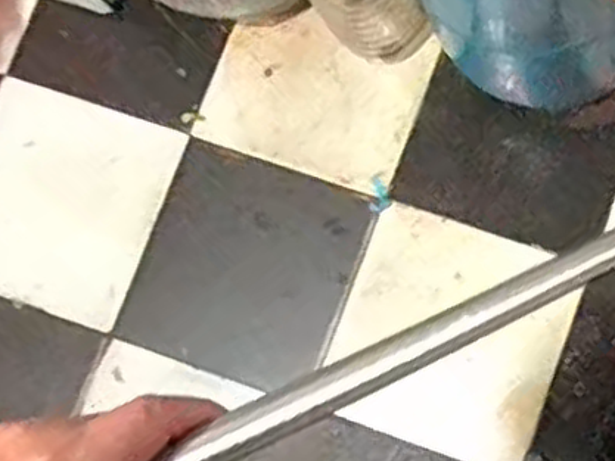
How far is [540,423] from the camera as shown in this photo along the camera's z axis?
1.20 meters

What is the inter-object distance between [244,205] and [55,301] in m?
0.29

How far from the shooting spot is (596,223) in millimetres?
1268

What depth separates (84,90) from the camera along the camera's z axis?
1476 millimetres

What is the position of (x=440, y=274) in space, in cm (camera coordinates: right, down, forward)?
(18.1, 6.0, 127.2)

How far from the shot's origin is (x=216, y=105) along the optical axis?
1435 mm

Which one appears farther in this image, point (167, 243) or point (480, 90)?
point (167, 243)

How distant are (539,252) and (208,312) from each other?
0.47 metres

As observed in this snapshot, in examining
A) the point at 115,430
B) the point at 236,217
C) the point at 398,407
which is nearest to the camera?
the point at 115,430

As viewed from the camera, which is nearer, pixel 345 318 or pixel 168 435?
pixel 168 435

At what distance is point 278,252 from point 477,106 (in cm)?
34.5

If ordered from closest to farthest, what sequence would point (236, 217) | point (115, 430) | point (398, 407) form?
1. point (115, 430)
2. point (398, 407)
3. point (236, 217)

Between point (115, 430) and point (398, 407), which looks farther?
point (398, 407)

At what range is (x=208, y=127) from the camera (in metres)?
1.43

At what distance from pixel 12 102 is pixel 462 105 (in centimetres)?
63.6

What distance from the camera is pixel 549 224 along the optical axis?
1.29 meters

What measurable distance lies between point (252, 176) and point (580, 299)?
505 mm

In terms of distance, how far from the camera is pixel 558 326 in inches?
47.46

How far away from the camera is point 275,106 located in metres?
1.42

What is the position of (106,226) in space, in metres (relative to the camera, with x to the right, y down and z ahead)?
(-0.267, -0.004, 1.437)

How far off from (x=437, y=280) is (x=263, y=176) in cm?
30.5

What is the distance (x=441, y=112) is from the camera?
1.32m

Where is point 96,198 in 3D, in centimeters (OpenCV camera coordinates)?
(-28.1, -4.4, 144.1)
